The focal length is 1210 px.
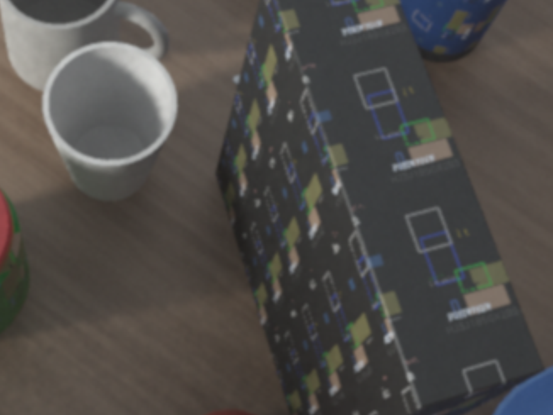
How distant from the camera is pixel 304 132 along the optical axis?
0.549m

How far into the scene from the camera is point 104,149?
79.3cm

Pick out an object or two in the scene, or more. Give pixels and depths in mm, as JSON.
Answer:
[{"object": "cup", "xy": [109, 117], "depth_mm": 789}]

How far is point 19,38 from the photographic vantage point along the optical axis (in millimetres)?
739

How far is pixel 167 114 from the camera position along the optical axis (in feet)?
2.358
